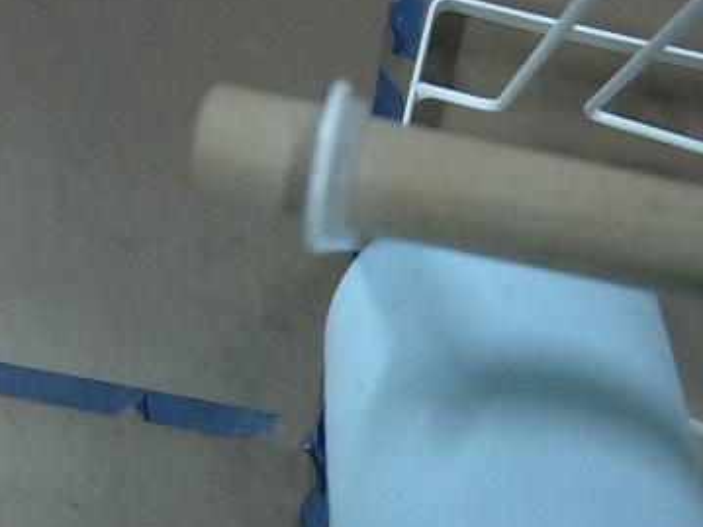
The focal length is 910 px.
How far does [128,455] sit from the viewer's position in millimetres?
286

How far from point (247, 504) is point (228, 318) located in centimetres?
5.8

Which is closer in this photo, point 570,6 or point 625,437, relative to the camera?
point 625,437

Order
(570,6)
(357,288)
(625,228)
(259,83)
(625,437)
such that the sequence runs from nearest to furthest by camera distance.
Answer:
(625,228) → (625,437) → (357,288) → (570,6) → (259,83)

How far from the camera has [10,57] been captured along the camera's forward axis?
288mm

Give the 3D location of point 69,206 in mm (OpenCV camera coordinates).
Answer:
(-84, -17, 287)

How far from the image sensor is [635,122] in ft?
0.87

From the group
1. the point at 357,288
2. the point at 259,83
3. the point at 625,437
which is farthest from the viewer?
the point at 259,83

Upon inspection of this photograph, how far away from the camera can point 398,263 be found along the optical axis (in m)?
0.16

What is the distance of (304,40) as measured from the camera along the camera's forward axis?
0.28m

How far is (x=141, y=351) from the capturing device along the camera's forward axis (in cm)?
28.5

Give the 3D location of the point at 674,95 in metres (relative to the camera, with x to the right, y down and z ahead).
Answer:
(0.097, -0.051, 0.264)

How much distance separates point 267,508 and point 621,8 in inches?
7.33

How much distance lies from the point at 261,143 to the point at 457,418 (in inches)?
2.05

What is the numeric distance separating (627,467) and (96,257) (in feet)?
0.66

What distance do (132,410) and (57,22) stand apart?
119mm

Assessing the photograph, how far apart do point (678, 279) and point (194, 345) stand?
0.20 meters

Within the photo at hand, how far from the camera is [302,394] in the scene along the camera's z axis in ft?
0.92

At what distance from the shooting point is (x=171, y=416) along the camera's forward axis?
0.28 m

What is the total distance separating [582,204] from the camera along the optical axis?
0.10m

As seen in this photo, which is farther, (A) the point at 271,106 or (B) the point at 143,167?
(B) the point at 143,167

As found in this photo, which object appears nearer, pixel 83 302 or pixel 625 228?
pixel 625 228

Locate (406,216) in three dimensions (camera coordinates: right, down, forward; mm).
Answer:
(6, -5, 100)
